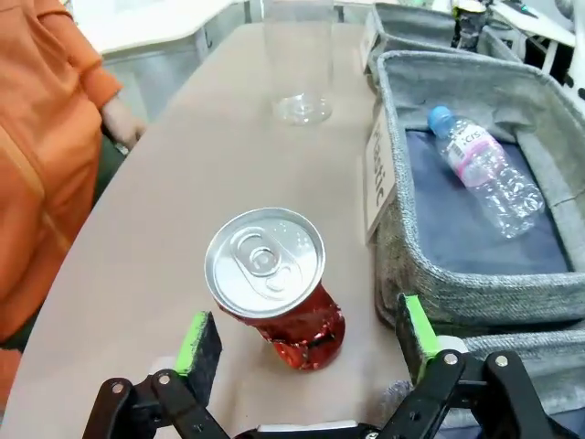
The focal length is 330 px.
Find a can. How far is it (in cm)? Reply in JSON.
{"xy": [265, 258], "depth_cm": 13.5}
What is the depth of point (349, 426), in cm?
7.7
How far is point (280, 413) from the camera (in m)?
0.196
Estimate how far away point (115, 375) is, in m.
0.212
